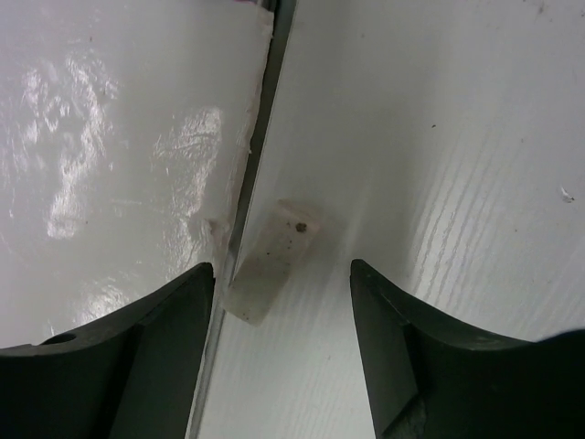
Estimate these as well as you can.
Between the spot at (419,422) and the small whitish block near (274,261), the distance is 8.9 centimeters.
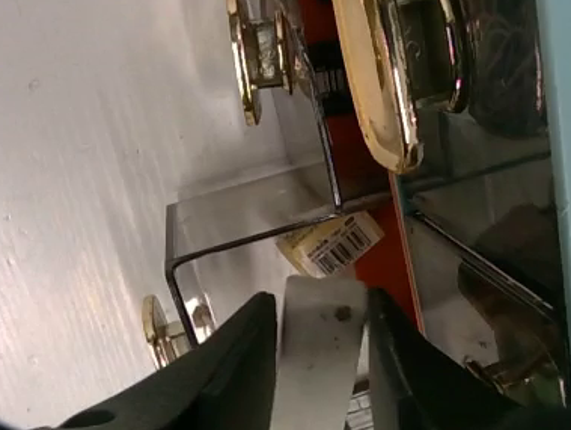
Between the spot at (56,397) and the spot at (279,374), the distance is 12.1 centimeters.
